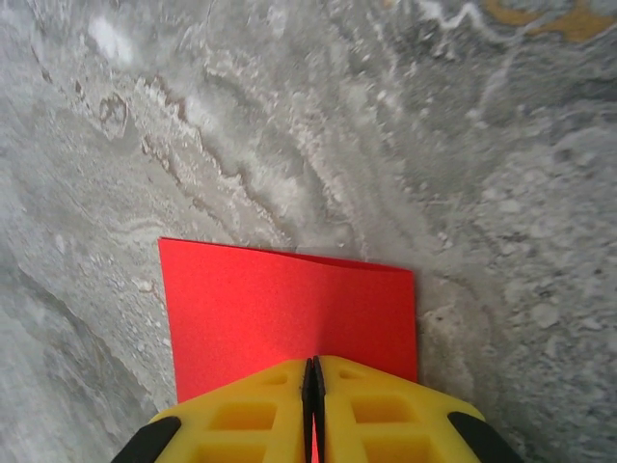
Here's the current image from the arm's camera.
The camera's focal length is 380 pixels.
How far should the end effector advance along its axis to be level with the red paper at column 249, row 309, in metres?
~0.019 m.
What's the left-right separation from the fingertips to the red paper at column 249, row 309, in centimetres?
Left 1.8 cm.
